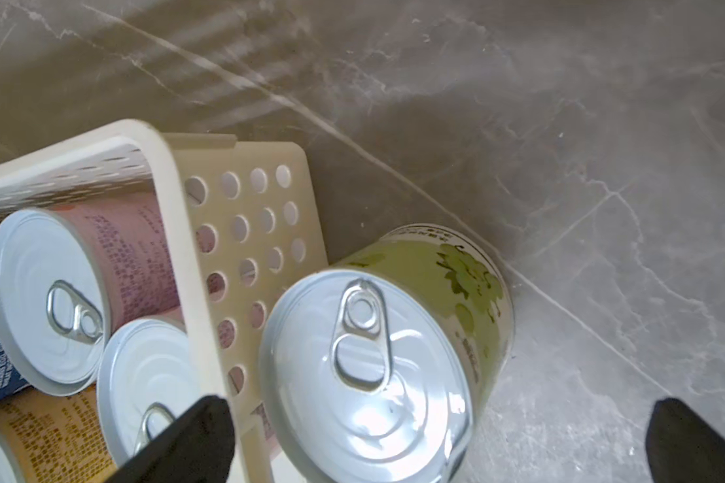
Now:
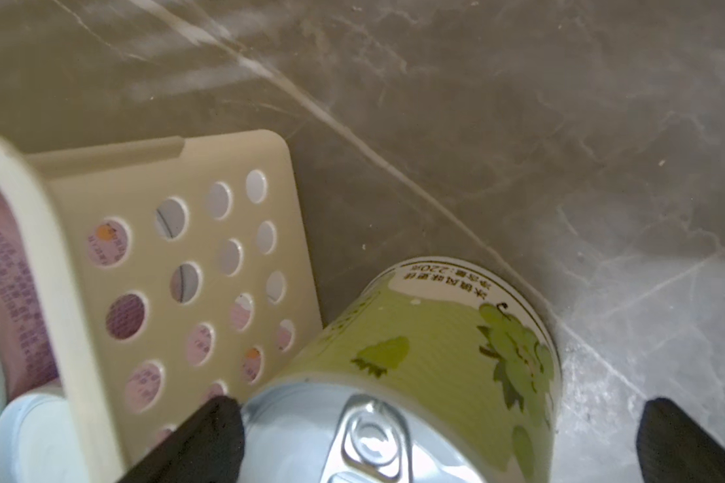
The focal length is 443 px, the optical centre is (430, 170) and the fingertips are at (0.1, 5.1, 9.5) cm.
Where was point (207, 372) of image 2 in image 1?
[253, 292]
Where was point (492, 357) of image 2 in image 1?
[445, 268]
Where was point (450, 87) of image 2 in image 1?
[415, 99]
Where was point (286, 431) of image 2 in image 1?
[307, 319]
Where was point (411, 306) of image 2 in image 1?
[390, 244]
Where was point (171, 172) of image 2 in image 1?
[229, 156]
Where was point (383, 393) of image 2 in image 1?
[366, 275]
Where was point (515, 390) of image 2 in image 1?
[461, 286]
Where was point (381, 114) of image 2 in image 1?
[370, 123]
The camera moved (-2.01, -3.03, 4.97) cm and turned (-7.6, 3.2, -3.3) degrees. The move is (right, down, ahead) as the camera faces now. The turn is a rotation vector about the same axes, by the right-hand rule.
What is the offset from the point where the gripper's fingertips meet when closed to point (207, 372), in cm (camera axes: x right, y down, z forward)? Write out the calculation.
Same point in image 1: (253, 292)
Lens distortion: small
With the camera's turn undone = (253, 292) rotated by (7.6, -3.2, 3.3) degrees = (224, 222)
Parallax in y = 222 − 372 = -150 px
Pixels from centre = 222 − 170 = 52 px
Depth = (focal length × move down − pixels from centre × move ahead) ÷ parallax = (443 × (-3.03) − 52 × 4.97) ÷ (-150) = (-1342.29 − 258.44) ÷ (-150) = -1600.73 ÷ (-150) = 10.7 cm
Right of the camera ≈ -5.4 cm
Down from the camera ≈ 4.6 cm
From the fingertips = (right, down, depth) − fingertips = (-5.4, 4.6, 10.7) − (0.1, 5.1, 9.5) = (-5.5, -0.5, 1.2) cm
Between the fingers? no
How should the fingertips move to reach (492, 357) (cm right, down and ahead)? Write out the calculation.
Same point in image 1: (445, 268)
Lens distortion: small
With the camera's turn undone = (445, 268) rotated by (7.6, -3.2, 3.3) degrees = (416, 208)
Parallax in y = 208 − 357 = -149 px
Pixels from centre = 208 − 170 = 38 px
Depth = (focal length × move down − pixels from centre × move ahead) ÷ parallax = (443 × (-3.03) − 38 × 4.97) ÷ (-149) = (-1342.29 − 188.86) ÷ (-149) = -1531.15 ÷ (-149) = 10.3 cm
Right of the camera ≈ 1.4 cm
Down from the camera ≈ 4.1 cm
From the fingertips = (right, down, depth) − fingertips = (1.4, 4.1, 10.3) − (0.1, 5.1, 9.5) = (1.3, -1.0, 0.8) cm
Between the fingers? maybe
